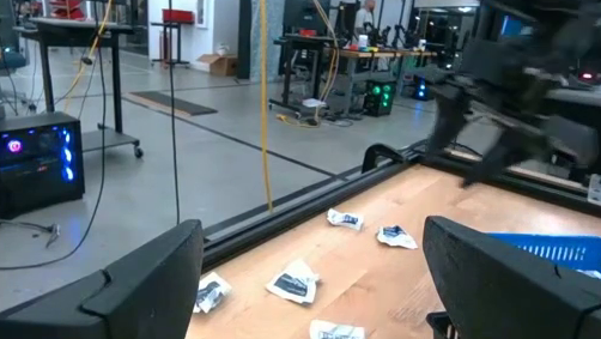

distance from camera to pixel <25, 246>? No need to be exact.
1.5 meters.
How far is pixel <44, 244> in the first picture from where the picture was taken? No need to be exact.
1.6 meters.
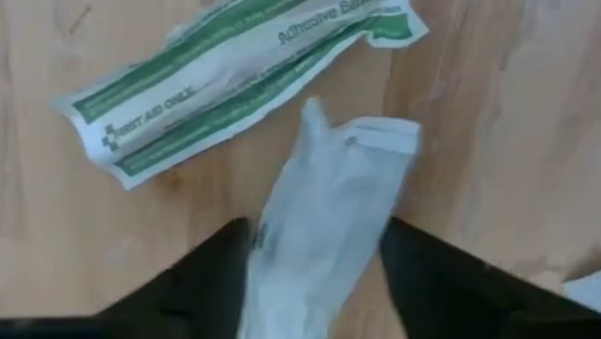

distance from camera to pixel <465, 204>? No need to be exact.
0.1 meters.
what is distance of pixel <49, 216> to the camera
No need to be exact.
0.1 meters.
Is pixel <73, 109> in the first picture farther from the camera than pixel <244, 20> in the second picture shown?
Yes.
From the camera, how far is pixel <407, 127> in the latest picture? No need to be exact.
0.1 meters.
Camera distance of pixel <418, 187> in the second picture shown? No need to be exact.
0.1 meters.
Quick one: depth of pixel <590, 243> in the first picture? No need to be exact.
0.4 meters.
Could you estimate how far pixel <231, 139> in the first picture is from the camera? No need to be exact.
3.0 meters.
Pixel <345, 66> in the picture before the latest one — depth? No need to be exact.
4.0 meters.
